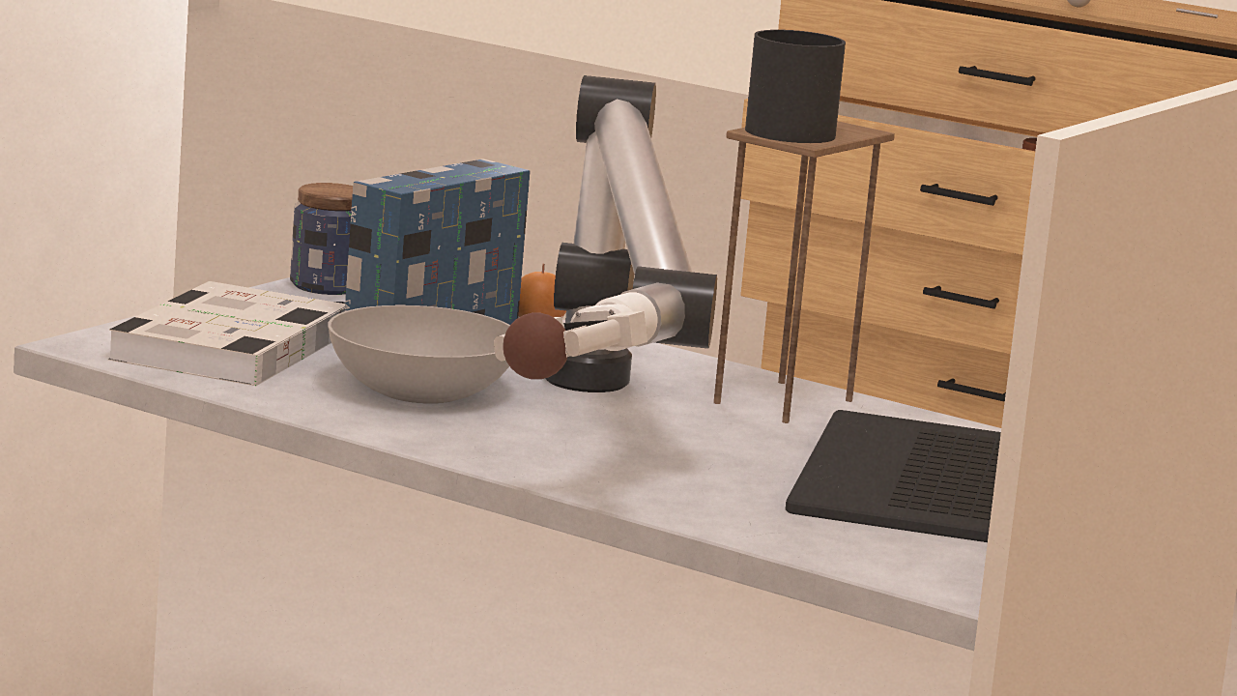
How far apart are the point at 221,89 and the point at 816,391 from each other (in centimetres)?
472.8

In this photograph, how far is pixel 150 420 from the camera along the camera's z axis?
12.425ft

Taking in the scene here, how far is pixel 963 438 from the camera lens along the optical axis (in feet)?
10.18

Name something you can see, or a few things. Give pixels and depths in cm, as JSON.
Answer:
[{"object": "bowl", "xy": [422, 337], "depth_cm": 321.3}, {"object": "mug", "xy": [794, 86], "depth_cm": 307.3}]

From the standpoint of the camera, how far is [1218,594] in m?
3.06

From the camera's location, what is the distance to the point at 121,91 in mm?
3616

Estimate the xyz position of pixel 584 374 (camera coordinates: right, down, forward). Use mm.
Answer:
(-34, 27, 3184)

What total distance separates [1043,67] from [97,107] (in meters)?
1.56

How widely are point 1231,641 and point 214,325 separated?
74.55 inches

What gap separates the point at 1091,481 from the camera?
2.72 m

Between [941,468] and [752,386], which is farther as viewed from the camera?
[752,386]

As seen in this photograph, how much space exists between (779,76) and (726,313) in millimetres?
250

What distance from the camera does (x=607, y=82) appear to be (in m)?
3.22

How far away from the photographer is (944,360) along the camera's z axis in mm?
4811

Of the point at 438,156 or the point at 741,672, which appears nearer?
the point at 741,672

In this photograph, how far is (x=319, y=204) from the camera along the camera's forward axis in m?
3.45

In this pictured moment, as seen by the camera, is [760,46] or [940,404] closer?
[760,46]

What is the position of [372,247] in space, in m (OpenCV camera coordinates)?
(-0.249, -0.101, 3.227)
